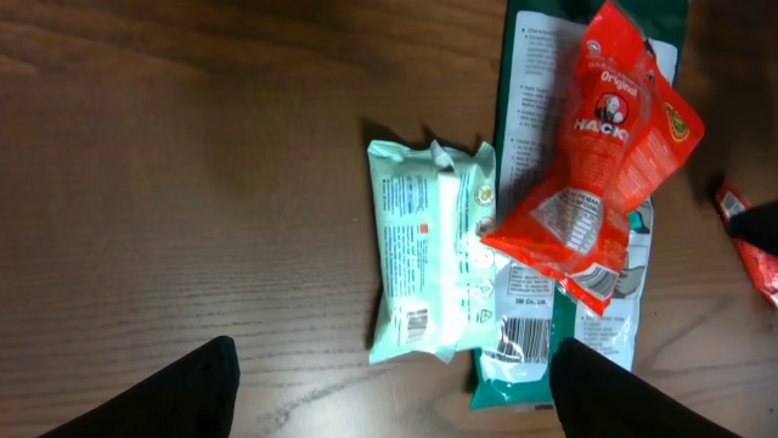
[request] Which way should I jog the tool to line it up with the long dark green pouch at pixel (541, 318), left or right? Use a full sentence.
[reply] With the gripper as reference, the long dark green pouch at pixel (541, 318) sits to the right.
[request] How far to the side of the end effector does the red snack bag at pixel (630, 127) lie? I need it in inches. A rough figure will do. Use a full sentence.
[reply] The lateral move that lines the hand up with the red snack bag at pixel (630, 127) is 5 in to the right.
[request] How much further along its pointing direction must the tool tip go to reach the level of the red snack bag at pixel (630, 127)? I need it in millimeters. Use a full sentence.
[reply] Counting only the direction the gripper points, the red snack bag at pixel (630, 127) is ahead of the jaw tips by 142 mm.
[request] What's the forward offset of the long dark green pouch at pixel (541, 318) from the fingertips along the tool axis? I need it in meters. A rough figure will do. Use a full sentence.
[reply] Looking down the gripper's axis, the fingertips are behind the long dark green pouch at pixel (541, 318) by 0.14 m.
